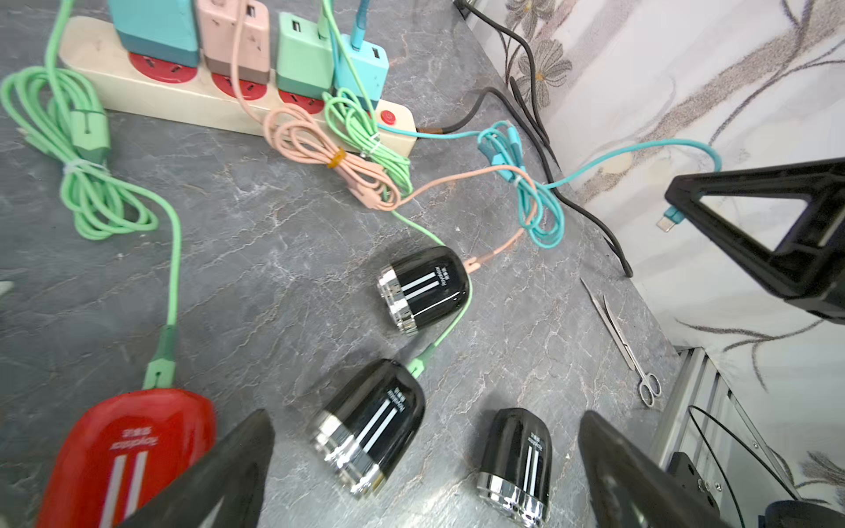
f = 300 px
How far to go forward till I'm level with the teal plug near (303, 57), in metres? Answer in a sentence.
The fingertips would draw even with the teal plug near (303, 57) after a forward move of 0.203 metres.
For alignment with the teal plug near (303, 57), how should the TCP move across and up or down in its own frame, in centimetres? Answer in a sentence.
The alignment correction needed for the teal plug near (303, 57) in the gripper's frame is 9.5 centimetres left and 11.6 centimetres up.
